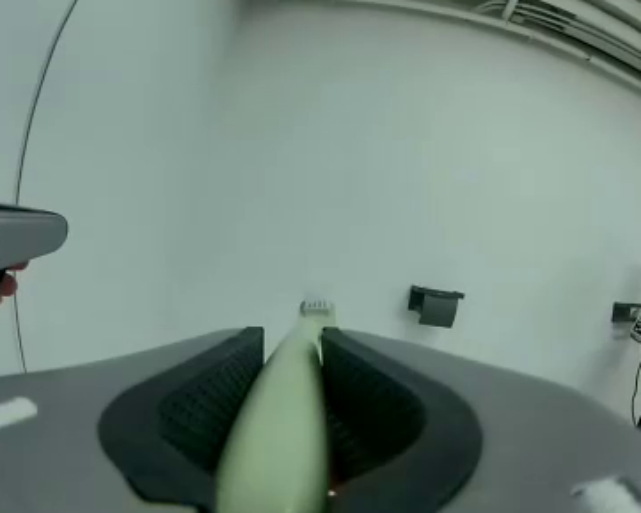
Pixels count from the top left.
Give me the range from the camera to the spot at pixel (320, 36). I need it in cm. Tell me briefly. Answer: Somewhere near 107.6 centimetres.
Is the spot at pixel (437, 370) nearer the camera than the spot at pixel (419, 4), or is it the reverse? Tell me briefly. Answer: Looks like the spot at pixel (437, 370).
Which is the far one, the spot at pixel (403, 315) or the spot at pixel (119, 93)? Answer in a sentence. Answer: The spot at pixel (403, 315) is the more distant one.
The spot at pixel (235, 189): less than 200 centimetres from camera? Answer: yep
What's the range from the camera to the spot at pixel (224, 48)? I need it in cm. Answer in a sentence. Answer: The spot at pixel (224, 48) sits about 105.3 centimetres away.
